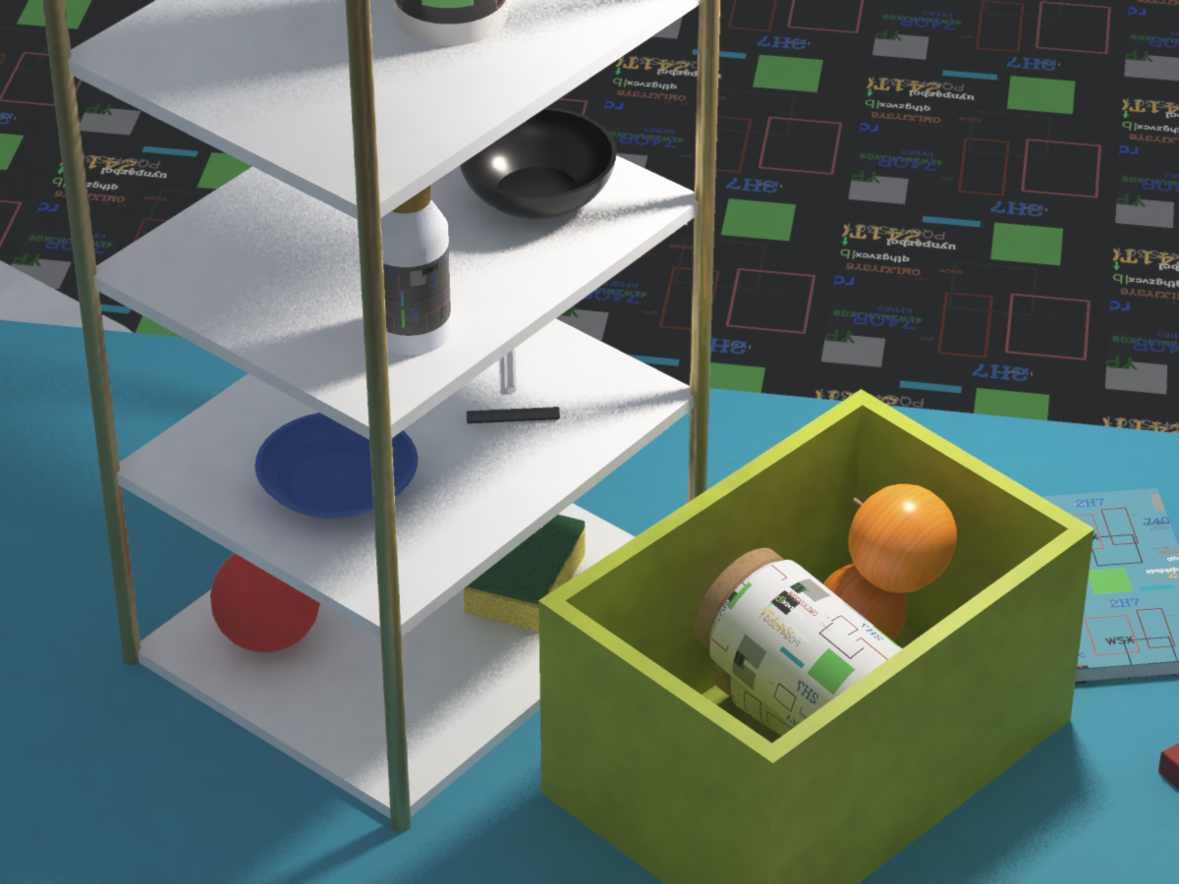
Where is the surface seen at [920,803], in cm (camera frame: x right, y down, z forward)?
(21.2, 23.2, 216.3)

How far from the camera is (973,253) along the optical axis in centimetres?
374.2

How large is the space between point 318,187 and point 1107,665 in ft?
2.294

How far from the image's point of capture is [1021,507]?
218.3cm

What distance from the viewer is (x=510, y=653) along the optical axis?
7.555ft

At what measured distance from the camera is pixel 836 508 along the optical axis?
90.35 inches

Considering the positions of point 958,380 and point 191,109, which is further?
point 958,380

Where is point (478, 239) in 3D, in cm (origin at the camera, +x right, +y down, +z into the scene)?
(-7.0, -12.8, 213.0)

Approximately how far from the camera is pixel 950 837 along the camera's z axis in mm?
2183

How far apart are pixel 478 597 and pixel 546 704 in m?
0.177

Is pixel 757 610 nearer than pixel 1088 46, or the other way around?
pixel 757 610

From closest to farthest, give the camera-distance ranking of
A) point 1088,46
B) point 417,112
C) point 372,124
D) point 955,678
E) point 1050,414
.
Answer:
point 372,124, point 417,112, point 955,678, point 1050,414, point 1088,46

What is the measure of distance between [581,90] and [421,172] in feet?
6.894

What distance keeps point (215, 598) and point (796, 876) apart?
1.491ft

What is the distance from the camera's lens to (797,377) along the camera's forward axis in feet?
11.721

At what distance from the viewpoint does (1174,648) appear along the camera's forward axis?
2.299 m

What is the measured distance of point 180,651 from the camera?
2305 mm
